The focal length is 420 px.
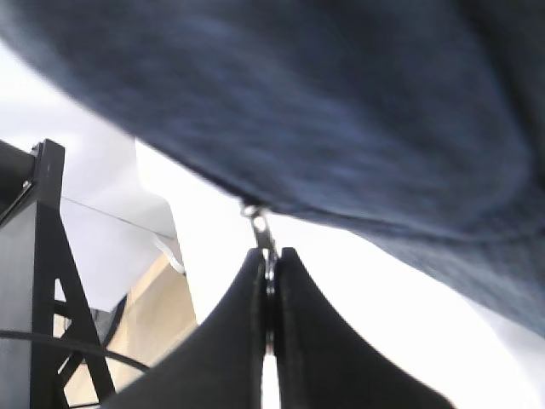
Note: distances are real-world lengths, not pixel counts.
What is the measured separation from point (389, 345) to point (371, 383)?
110 mm

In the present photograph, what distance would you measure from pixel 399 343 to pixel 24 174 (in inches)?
17.51

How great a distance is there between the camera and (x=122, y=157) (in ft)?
4.114

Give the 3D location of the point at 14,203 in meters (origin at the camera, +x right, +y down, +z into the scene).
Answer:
(-0.282, 0.016, 0.459)

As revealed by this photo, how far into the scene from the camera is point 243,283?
9.7 centimetres

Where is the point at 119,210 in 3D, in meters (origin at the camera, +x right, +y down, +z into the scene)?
(-0.509, 0.070, 1.379)

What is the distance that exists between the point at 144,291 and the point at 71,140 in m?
0.728

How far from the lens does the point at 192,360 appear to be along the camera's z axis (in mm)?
68

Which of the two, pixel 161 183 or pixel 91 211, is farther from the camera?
pixel 91 211

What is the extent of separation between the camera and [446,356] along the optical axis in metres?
0.146

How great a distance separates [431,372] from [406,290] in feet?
0.100

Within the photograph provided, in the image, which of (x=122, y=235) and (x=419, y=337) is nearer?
(x=419, y=337)

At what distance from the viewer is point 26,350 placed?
42.6 centimetres

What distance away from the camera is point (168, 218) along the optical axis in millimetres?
1480

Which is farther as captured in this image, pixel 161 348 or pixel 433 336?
pixel 161 348

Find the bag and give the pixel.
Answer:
(340, 112)

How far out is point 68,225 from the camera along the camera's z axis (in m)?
1.345

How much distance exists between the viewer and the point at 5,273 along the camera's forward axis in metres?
0.455
